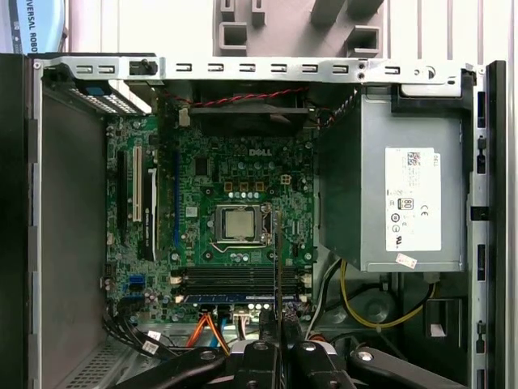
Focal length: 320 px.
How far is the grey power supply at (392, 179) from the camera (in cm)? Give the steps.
Physical size ~ 12.6 cm
Opposite edges: (392, 102), (392, 271)
Size in pixels = 271 - 102 = 169 px
Distance = focal length * physical size / size in pixels = 320 * 12.6 / 169 = 23.9 cm
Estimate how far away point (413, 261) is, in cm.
24.1
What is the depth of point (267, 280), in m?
0.375
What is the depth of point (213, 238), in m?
0.377
